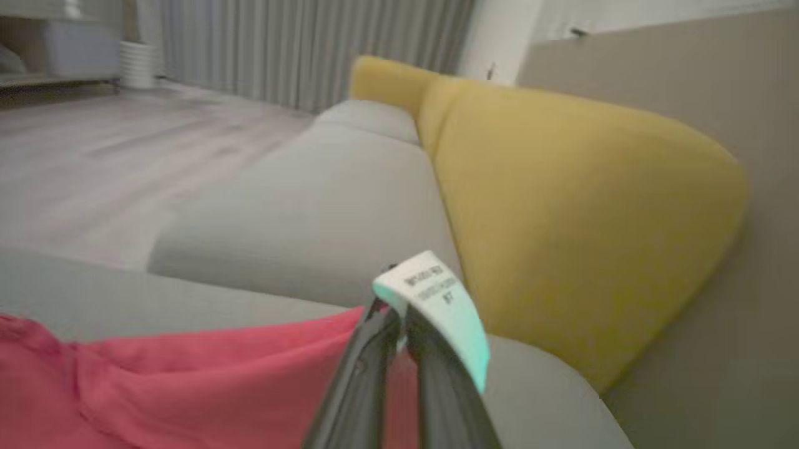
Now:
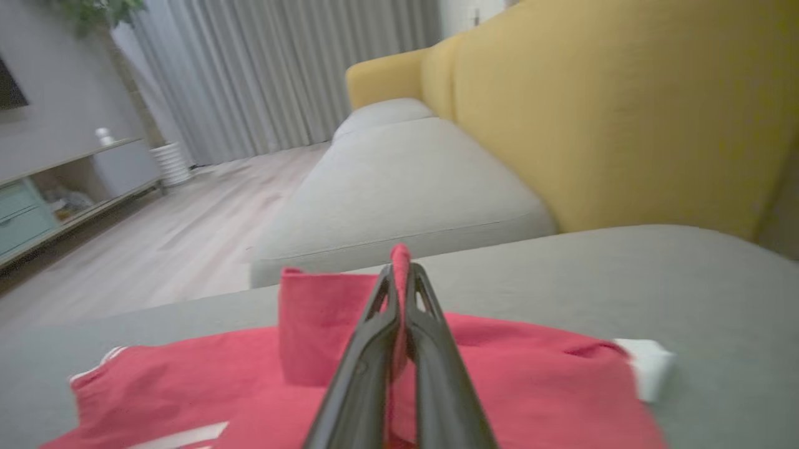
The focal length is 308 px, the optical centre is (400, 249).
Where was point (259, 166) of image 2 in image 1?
[233, 107]
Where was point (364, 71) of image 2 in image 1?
[374, 66]
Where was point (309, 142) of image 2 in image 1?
[295, 105]
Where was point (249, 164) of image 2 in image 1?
[223, 101]
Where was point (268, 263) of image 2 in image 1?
[174, 244]
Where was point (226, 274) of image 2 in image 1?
[143, 213]
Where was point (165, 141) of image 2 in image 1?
[140, 39]
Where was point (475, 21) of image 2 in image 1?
[488, 74]
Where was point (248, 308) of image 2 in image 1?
[120, 304]
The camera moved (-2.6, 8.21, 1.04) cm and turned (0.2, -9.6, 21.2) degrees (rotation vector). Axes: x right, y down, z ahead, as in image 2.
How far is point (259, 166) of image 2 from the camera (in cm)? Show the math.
In image 1: (233, 107)
Lens distortion: small
With the camera's turn undone = (233, 107) rotated by (-0.2, 9.6, -21.2) degrees = (259, 175)
Disparity in y = 175 − 166 = 9 px, too small to triangulate
Depth ≈ 284.5 cm
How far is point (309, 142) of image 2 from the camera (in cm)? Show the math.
In image 1: (295, 105)
Lens distortion: small
With the camera's turn undone = (295, 105) rotated by (-0.2, 9.6, -21.2) degrees = (307, 150)
Disparity in y = 150 − 142 = 8 px, too small to triangulate
Depth ≈ 338.6 cm
